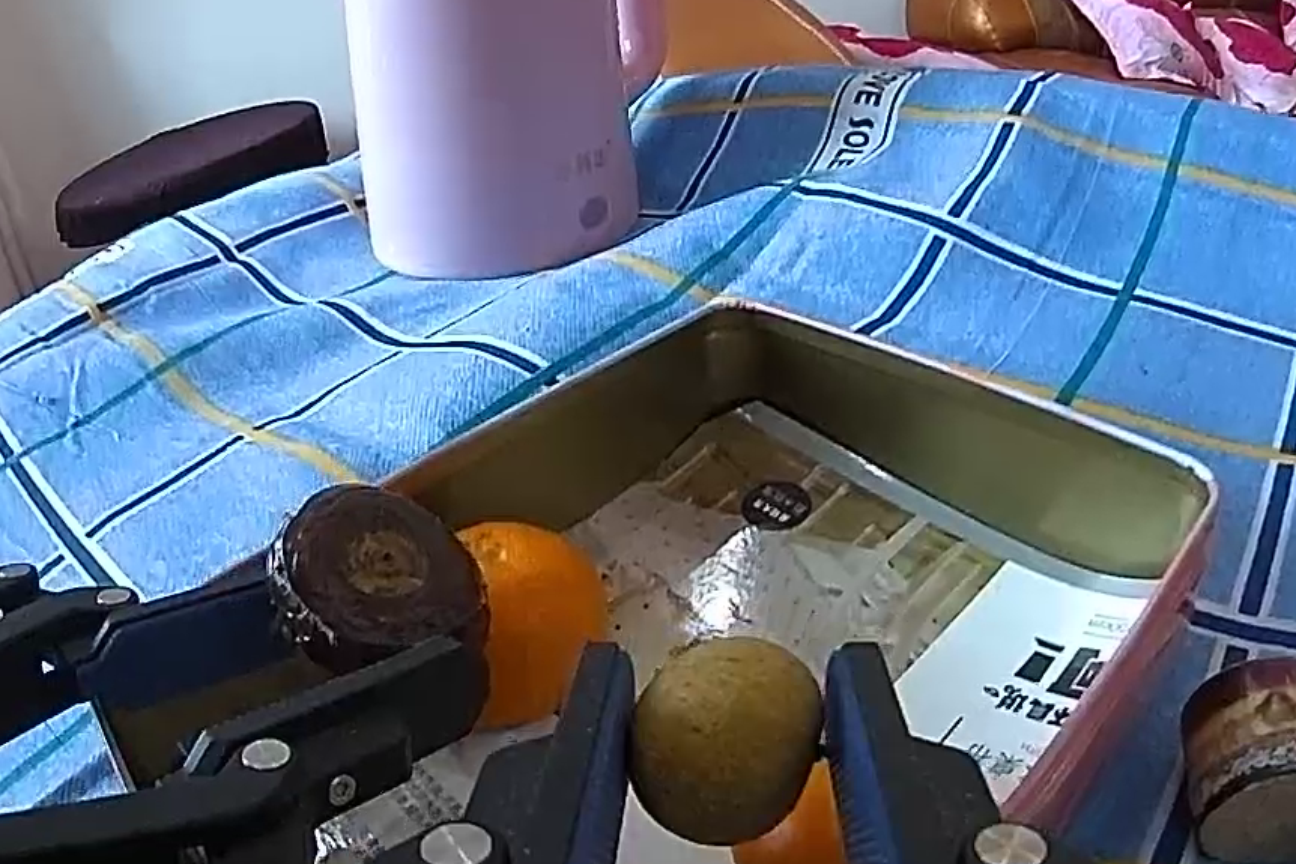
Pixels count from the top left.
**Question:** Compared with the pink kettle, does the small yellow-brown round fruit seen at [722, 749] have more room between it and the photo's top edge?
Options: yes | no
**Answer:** yes

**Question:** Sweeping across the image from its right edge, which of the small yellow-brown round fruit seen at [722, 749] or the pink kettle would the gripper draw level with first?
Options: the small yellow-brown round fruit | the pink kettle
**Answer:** the small yellow-brown round fruit

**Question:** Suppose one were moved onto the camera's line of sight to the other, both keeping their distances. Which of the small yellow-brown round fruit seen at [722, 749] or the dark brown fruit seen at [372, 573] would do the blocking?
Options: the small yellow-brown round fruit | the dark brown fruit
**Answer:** the small yellow-brown round fruit

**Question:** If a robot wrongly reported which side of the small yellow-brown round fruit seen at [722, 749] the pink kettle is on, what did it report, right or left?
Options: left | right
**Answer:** right

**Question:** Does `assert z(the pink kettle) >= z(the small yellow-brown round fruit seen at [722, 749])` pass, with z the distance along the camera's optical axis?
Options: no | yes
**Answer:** yes

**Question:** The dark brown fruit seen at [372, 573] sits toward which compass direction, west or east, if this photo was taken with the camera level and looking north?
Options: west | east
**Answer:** west

